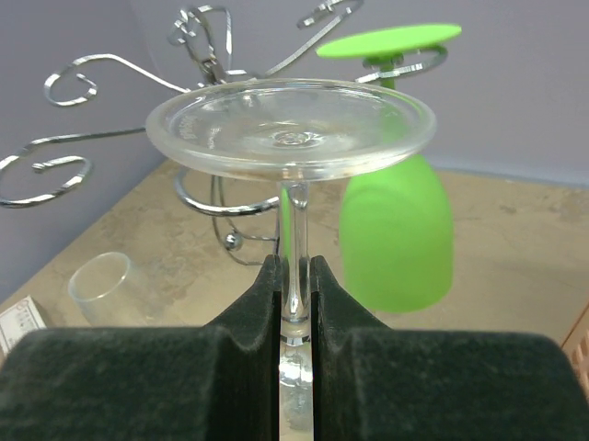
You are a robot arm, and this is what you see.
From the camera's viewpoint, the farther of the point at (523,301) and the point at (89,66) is the point at (89,66).
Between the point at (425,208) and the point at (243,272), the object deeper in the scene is the point at (243,272).
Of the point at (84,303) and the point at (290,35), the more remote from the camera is the point at (290,35).
